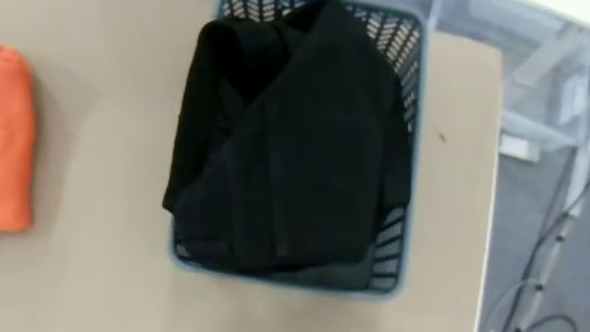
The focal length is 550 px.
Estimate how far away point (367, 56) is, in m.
0.463
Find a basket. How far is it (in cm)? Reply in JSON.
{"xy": [395, 29], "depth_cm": 56.2}
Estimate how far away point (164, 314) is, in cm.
62.3
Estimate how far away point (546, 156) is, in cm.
152.7
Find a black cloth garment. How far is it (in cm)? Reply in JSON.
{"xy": [290, 167], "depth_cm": 44.9}
